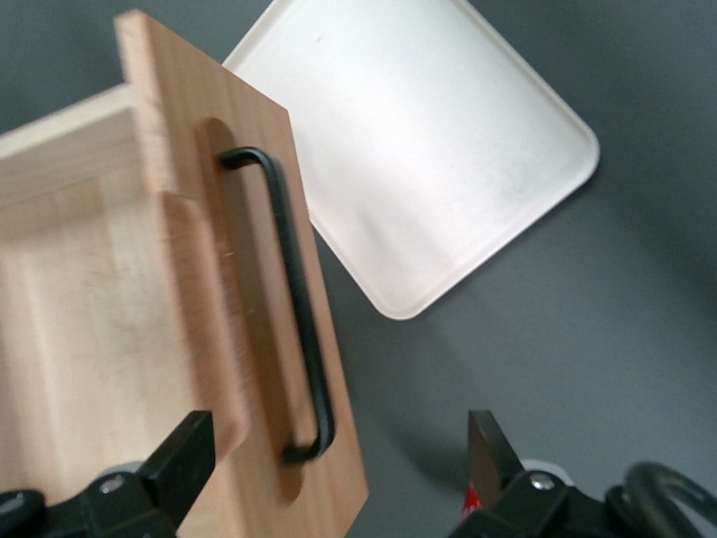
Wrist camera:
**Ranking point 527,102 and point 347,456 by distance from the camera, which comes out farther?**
point 527,102

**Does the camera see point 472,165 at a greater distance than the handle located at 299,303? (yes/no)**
yes

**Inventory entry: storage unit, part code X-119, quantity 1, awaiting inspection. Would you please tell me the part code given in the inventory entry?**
The part code is X-119.

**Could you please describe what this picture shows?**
It shows a wooden drawer with a curved pull beside a flat, round-cornered tray on a plain surface, with parts of a gripper at the bottom edge.

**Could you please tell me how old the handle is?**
I'm sorry, but the photo can't tell me how old the handle is.

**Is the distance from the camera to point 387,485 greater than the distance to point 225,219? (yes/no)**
yes

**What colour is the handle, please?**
It is black.

